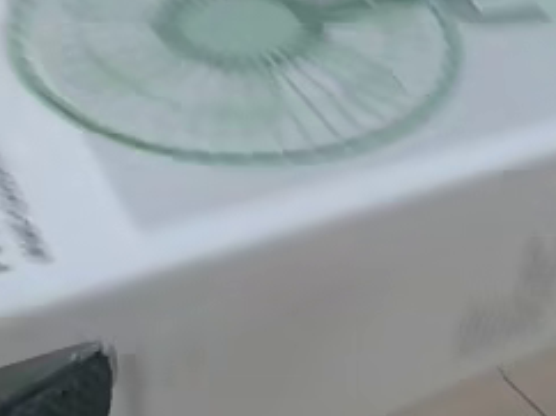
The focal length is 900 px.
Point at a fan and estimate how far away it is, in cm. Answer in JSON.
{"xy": [201, 40], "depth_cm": 20.4}
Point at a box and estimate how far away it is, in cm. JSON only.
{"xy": [322, 143], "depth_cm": 18.4}
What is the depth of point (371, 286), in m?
0.199
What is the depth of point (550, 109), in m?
0.205
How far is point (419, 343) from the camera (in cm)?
22.7
